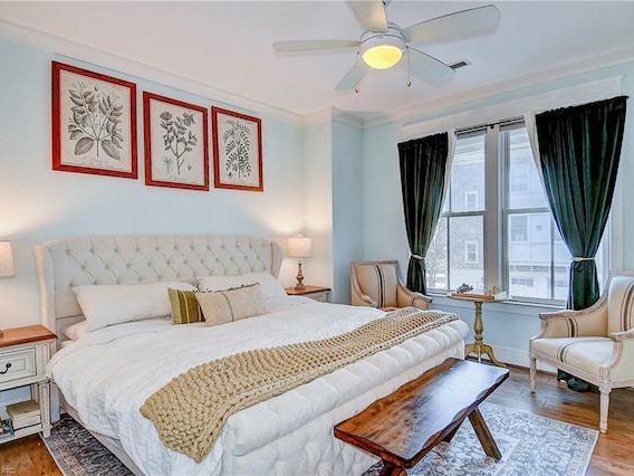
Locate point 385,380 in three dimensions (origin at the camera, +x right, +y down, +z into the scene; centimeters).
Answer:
(36, 74, 202)

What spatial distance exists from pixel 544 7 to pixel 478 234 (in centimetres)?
223

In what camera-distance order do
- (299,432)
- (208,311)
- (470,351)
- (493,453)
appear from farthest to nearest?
(470,351), (208,311), (493,453), (299,432)

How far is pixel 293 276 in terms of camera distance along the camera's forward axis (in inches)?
193

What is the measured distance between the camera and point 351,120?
4.97 metres

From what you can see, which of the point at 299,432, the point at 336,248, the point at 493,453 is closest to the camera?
the point at 299,432

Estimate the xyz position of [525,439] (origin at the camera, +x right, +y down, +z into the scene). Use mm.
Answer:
(1357, 1313, 2492)

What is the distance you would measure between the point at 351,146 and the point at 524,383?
3.27m

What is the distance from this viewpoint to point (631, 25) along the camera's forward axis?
2804 millimetres

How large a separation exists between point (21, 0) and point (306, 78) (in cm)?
216

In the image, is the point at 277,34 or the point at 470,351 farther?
the point at 470,351

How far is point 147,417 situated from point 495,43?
11.3 ft

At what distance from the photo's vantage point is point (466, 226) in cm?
431

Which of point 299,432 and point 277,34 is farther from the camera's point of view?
point 277,34

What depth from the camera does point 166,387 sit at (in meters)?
1.69

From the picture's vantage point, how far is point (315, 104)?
453cm

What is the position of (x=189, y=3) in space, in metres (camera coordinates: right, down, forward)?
(-0.83, -1.52, 2.57)

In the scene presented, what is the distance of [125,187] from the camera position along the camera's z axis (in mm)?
3479

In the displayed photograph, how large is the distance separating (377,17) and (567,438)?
2.84m

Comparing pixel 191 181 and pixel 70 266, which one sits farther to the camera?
pixel 191 181

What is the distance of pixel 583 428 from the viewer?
102 inches

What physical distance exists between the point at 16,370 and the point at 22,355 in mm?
92

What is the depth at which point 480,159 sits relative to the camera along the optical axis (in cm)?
418
